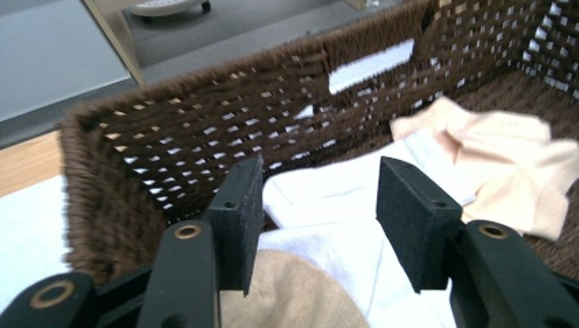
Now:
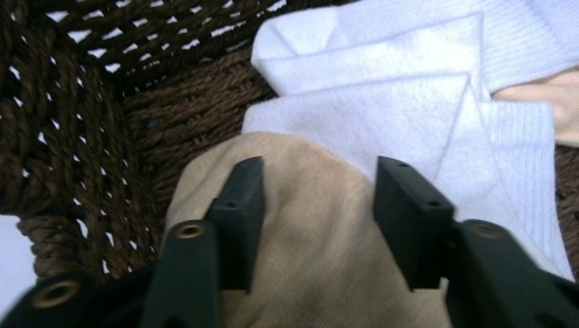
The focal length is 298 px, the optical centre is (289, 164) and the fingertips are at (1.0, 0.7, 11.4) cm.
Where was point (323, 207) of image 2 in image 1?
[309, 301]
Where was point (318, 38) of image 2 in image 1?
[303, 191]
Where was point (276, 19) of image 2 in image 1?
[276, 177]
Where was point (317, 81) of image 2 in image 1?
[303, 219]
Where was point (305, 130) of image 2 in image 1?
[295, 250]
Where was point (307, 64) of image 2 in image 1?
[297, 209]
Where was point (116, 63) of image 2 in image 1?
[165, 196]
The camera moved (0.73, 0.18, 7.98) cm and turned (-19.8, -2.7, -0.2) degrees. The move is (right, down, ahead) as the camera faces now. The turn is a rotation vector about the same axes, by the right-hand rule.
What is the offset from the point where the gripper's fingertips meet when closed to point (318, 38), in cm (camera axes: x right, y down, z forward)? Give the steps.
In image 1: (303, 191)
Lens distortion: small
Corrected for the turn = (303, 191) rotated by (19.8, 2.7, 0.2) degrees = (318, 86)
Parallax in y = 86 - 38 = 48 px
Pixels from centre = 86 - 164 = -78 px
Depth = (focal length * move down - pixels from centre * move ahead) / parallax = (298 * 0.18 - (-78) * 7.98) / 48 = (53.64 - (-622.44)) / 48 = 676.08 / 48 = 14.1 cm
Right of the camera = (x - centre x) * depth / focal length = (318 - 289) * 14.1 / 298 = 1.4 cm
Down from the camera = (y - centre y) * depth / focal length = (38 - 164) * 14.1 / 298 = -6.0 cm
Offset = (right, down, depth) - fingertips = (1.4, -6.0, 14.1) - (1.0, 0.7, 11.4) = (0.4, -6.7, 2.7) cm
Would the fingertips close on that exact spot? no
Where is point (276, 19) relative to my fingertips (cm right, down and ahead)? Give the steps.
In image 1: (276, 177)
Lens distortion: small
Corrected for the turn = (276, 177) rotated by (19.8, 2.7, 0.2) degrees = (290, 71)
Parallax in y = 71 - 19 = 52 px
Pixels from centre = 71 - 164 = -93 px
Depth = (focal length * move down - pixels from centre * move ahead) / parallax = (298 * 0.18 - (-93) * 7.98) / 52 = (53.64 - (-742.14)) / 52 = 795.78 / 52 = 15.3 cm
Right of the camera = (x - centre x) * depth / focal length = (276 - 289) * 15.3 / 298 = -0.7 cm
Down from the camera = (y - centre y) * depth / focal length = (19 - 164) * 15.3 / 298 = -7.4 cm
Offset = (right, down, depth) - fingertips = (-0.7, -7.4, 15.3) - (1.0, 0.7, 11.4) = (-1.7, -8.1, 3.9) cm
Would the fingertips close on that exact spot? no
